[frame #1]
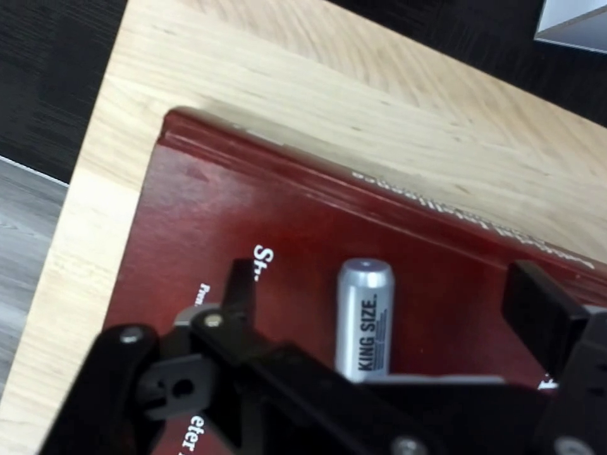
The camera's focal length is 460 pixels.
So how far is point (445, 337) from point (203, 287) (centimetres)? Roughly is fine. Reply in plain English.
Estimated: 10 cm.

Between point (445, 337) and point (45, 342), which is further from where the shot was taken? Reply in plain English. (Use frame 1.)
It would be point (45, 342).

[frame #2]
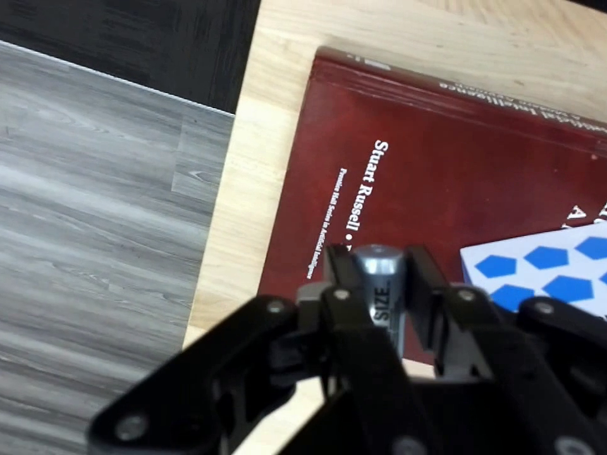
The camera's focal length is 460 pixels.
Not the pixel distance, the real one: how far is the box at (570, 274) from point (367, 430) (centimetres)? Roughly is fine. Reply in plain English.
Estimated: 23 cm.

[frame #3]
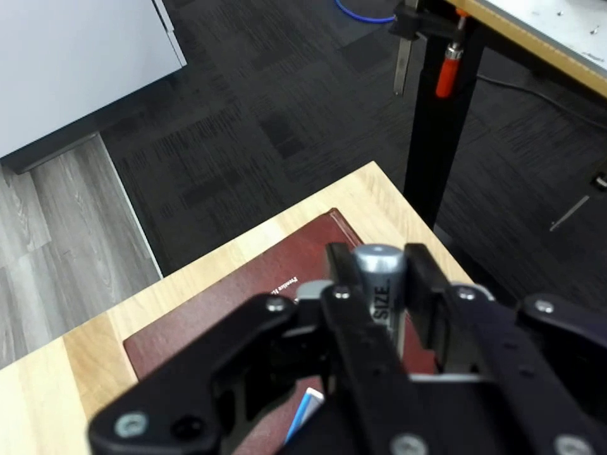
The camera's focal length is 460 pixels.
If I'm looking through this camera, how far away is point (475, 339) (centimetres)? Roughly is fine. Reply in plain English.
10 cm or so.

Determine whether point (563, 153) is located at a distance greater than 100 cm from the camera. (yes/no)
yes

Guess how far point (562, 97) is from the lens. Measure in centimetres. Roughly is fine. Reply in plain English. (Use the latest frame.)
I'd estimate 148 cm.

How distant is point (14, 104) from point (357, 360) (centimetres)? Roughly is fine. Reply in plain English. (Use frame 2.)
roughly 143 cm

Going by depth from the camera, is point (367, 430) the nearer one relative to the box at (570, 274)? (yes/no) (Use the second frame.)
yes

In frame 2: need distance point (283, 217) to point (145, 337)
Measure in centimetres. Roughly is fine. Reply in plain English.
approx 147 cm

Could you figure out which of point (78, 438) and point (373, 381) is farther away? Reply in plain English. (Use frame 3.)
I think point (78, 438).

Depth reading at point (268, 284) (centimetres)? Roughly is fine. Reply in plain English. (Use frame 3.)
Depth: 36 cm.

